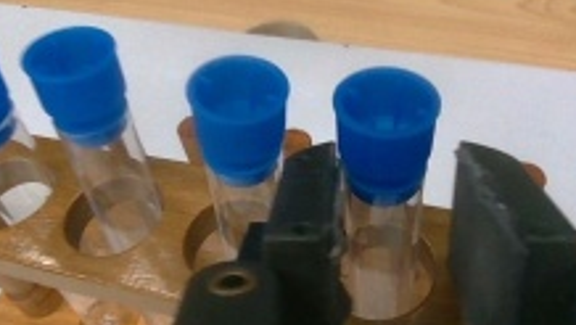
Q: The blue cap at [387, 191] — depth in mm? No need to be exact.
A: 80
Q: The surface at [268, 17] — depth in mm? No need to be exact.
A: 355
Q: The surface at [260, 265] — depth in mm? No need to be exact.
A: 70
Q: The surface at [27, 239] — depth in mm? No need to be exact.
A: 133
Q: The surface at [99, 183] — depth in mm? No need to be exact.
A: 122
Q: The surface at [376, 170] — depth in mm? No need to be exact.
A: 78
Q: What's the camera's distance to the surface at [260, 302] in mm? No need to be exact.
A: 64
